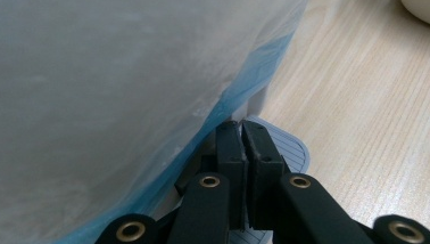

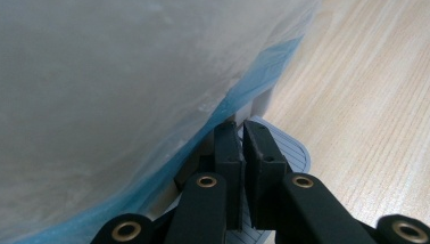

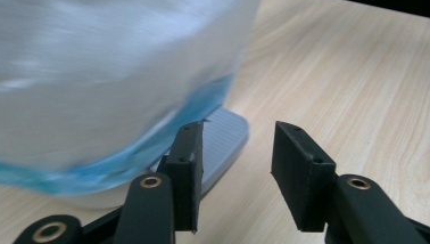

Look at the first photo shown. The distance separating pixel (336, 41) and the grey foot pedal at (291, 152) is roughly 11 centimeters.
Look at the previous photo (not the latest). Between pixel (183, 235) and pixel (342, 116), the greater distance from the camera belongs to pixel (342, 116).
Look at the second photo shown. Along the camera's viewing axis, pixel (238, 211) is 8 centimeters out.
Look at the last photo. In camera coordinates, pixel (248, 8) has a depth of 13 centimeters.
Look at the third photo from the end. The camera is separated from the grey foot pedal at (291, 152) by 13 centimeters.
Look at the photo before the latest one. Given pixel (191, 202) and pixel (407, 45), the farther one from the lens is pixel (407, 45).
